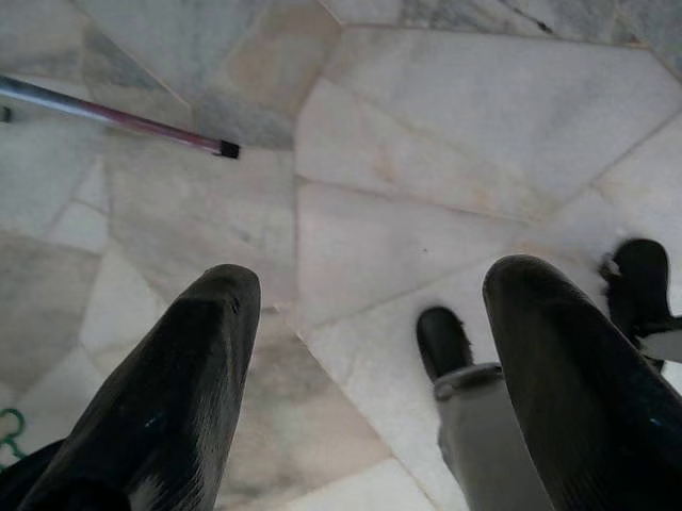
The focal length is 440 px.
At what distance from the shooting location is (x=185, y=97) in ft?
2.230

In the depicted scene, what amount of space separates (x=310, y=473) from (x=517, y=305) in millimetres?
685

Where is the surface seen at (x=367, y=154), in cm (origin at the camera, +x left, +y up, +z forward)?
(-3.0, 15.1, 64.5)

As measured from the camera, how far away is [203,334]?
68 mm

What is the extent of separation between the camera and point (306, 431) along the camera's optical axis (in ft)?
2.223

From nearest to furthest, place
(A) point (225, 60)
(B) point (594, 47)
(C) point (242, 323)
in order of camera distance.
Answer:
(C) point (242, 323), (B) point (594, 47), (A) point (225, 60)

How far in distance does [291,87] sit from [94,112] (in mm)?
273

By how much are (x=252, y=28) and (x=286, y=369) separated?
20.90 inches

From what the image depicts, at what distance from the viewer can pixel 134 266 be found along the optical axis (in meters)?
0.709

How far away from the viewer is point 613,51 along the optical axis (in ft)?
1.950

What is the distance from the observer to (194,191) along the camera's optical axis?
2.250ft

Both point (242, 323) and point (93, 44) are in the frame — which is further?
point (93, 44)

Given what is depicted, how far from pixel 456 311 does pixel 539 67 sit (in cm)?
36.6

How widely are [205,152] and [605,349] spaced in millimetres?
691

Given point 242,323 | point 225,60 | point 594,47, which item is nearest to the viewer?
point 242,323

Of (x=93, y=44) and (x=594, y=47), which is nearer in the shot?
(x=594, y=47)

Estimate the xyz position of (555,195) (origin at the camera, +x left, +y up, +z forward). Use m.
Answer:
(-0.295, 0.087, 0.613)

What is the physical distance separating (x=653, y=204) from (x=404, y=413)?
461mm

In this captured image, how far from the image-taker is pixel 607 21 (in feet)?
1.947

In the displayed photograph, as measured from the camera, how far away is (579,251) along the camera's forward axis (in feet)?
2.012

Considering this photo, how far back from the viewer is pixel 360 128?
25.37 inches

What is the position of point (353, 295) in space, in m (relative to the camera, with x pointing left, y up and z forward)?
(-0.009, -0.059, 0.656)
